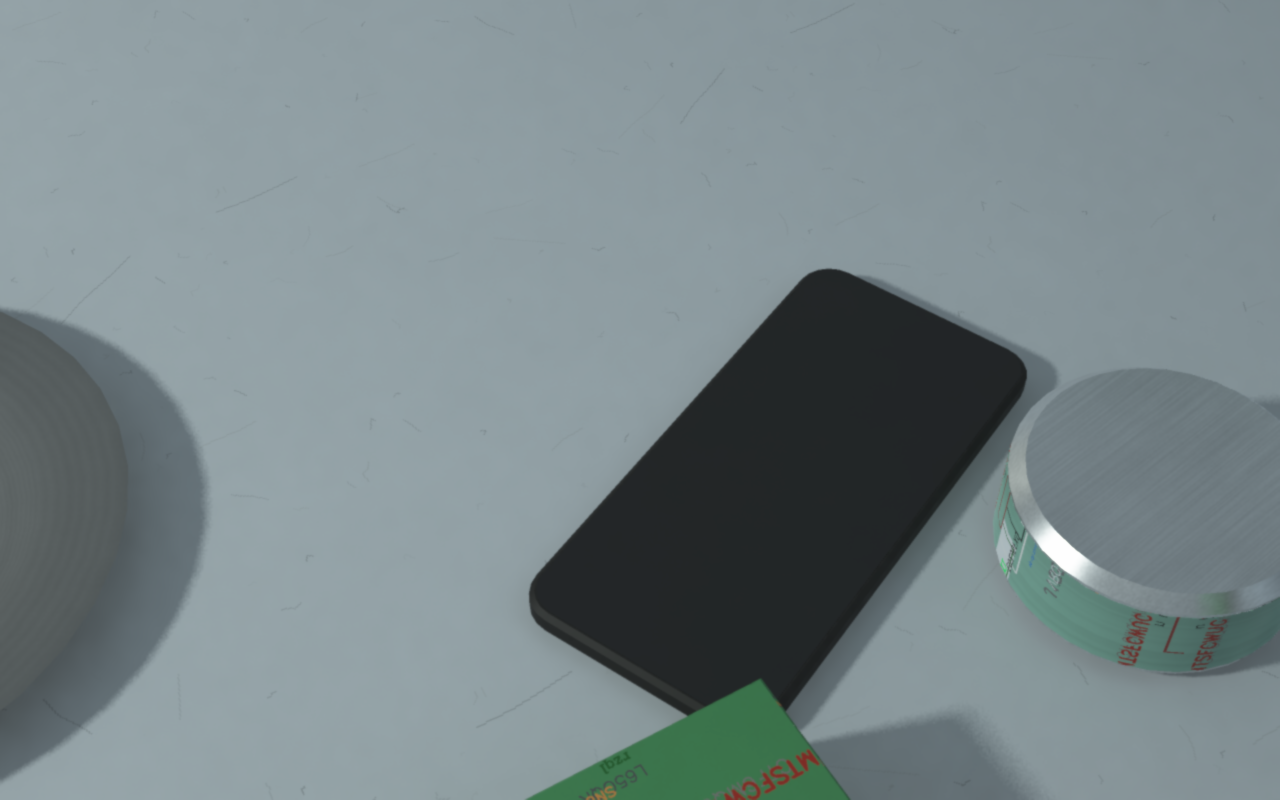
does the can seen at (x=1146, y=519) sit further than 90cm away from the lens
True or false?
False.
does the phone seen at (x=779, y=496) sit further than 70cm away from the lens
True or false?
False.
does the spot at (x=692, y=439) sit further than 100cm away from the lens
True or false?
False.
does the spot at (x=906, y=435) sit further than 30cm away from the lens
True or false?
True.
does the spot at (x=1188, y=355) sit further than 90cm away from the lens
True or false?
False.
